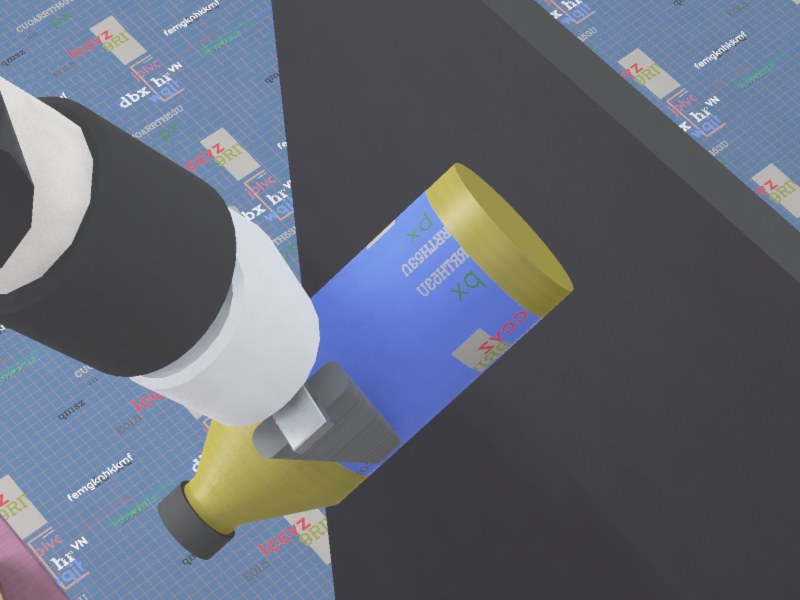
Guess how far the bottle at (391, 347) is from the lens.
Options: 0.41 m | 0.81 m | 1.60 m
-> 0.81 m
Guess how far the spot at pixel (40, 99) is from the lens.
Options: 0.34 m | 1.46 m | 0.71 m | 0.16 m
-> 0.71 m
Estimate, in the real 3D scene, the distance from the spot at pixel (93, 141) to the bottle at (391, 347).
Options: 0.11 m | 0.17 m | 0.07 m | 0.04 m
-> 0.17 m
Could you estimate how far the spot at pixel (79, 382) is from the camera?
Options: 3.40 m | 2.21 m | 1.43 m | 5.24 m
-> 2.21 m
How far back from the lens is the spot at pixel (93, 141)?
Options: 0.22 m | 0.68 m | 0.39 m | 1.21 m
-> 0.68 m
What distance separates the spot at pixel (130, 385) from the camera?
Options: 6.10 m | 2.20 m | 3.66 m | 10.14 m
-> 2.20 m
